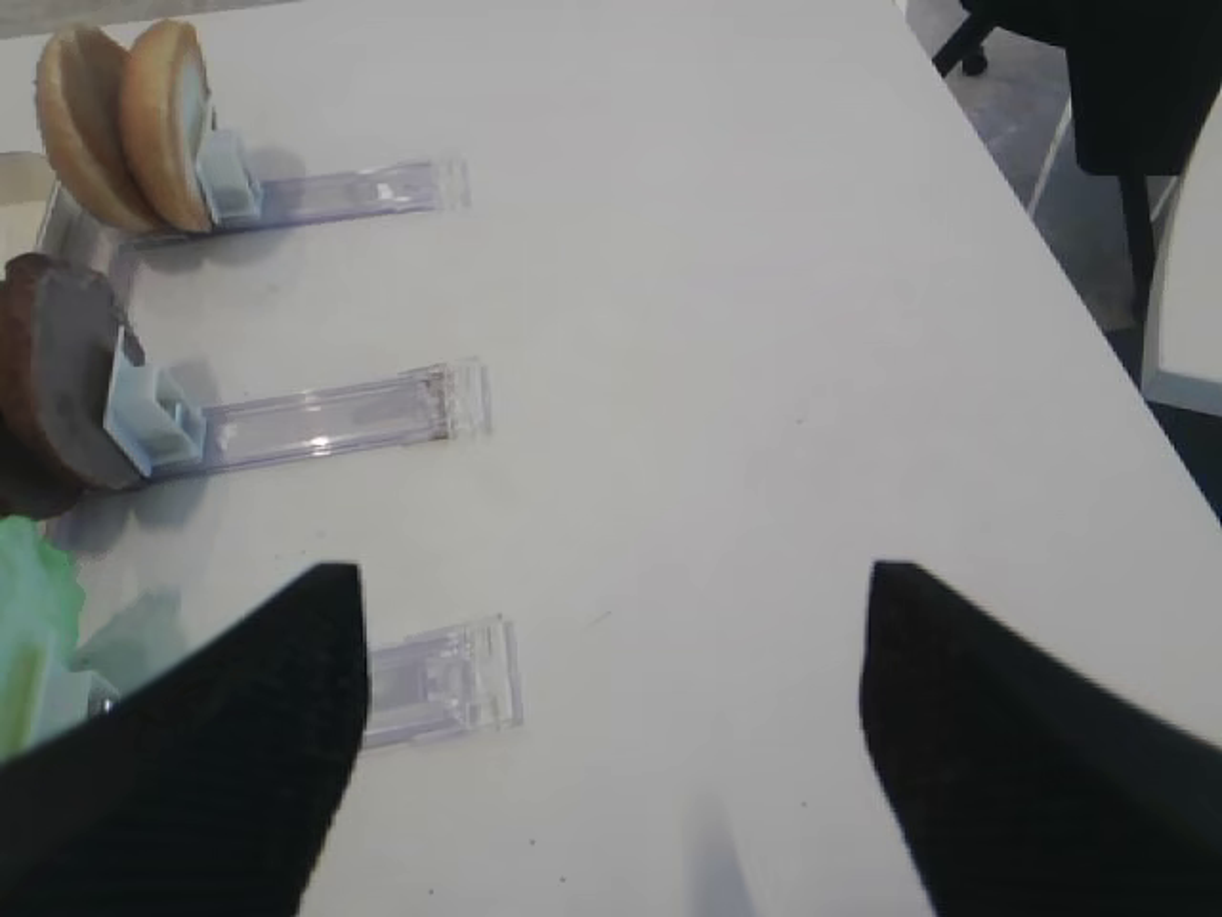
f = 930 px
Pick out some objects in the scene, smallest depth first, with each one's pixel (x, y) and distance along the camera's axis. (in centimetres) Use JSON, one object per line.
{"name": "green toy lettuce", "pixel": [41, 595], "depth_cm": 29.8}
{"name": "clear plastic dispenser tray", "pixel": [453, 681], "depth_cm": 32.9}
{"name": "white plastic block", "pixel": [147, 413], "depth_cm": 36.1}
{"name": "toy burger bun", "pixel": [165, 92], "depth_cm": 39.8}
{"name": "toy burger bun", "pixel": [81, 71], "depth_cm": 40.0}
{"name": "clear plastic dispenser tray", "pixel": [449, 400], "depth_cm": 40.5}
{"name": "clear plastic dispenser tray", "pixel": [440, 184], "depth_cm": 49.2}

